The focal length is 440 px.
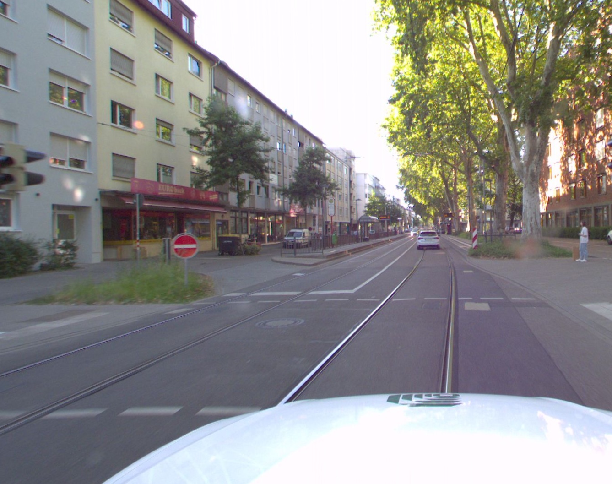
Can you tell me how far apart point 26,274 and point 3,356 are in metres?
14.2

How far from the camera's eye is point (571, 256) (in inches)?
705

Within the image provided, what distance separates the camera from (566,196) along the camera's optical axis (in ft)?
149

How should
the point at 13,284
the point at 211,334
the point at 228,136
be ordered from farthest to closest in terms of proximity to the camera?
the point at 228,136, the point at 13,284, the point at 211,334

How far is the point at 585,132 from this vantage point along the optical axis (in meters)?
38.7

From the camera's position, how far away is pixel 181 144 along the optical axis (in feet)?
109

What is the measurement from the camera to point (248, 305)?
1015cm

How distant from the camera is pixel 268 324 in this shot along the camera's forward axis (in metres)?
7.76

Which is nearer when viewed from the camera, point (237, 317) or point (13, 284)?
point (237, 317)

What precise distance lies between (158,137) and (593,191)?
36856 millimetres

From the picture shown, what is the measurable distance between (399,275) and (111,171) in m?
18.7

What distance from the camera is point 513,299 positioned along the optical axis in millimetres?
8630

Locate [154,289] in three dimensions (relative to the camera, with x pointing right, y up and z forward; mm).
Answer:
(-3653, -1180, 12860)

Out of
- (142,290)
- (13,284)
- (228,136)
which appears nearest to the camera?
(142,290)

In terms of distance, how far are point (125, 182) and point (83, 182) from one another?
10.3 feet

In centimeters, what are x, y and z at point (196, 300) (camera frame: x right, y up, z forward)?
(-242, -135, 1166)

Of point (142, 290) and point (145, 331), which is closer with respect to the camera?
point (145, 331)

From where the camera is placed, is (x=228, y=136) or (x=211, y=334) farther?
(x=228, y=136)

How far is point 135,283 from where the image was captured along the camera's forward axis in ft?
39.2

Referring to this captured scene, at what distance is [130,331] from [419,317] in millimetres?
4725

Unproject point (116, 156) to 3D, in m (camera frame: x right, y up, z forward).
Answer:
(-9.76, 4.63, 27.34)

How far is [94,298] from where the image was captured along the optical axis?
1190cm

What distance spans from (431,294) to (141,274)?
7.87 meters
